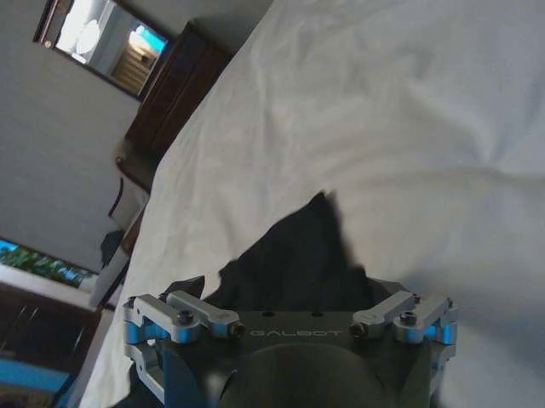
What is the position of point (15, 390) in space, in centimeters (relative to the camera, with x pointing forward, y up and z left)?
(396.0, -220.4, 301.9)

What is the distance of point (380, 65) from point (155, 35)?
313.2 centimetres

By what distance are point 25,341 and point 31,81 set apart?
2.985m

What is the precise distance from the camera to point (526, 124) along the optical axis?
0.635ft

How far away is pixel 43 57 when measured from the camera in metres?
2.934

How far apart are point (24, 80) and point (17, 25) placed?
45.1 centimetres

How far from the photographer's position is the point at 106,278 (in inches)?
135.56

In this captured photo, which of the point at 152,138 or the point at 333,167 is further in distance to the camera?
the point at 152,138

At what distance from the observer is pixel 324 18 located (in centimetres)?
57.2

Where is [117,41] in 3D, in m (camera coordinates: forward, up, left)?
(2.921, 1.468, 1.340)

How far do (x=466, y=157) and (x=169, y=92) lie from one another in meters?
2.887

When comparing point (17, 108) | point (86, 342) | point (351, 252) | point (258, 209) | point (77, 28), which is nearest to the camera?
point (351, 252)

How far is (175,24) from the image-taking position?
9.637ft

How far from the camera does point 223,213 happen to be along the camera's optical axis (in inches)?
21.60

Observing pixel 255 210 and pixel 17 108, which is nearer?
pixel 255 210

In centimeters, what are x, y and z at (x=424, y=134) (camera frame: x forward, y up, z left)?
(25.9, 5.6, -12.2)

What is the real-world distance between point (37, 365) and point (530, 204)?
16.360ft

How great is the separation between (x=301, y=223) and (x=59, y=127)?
3.680 meters

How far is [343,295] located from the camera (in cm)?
25.4

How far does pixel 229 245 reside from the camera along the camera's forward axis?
485mm

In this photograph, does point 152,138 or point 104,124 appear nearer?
point 152,138

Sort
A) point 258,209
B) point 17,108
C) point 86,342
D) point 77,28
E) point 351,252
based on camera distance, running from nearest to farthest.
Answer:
1. point 351,252
2. point 258,209
3. point 77,28
4. point 17,108
5. point 86,342

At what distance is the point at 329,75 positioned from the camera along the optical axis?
1.467 ft
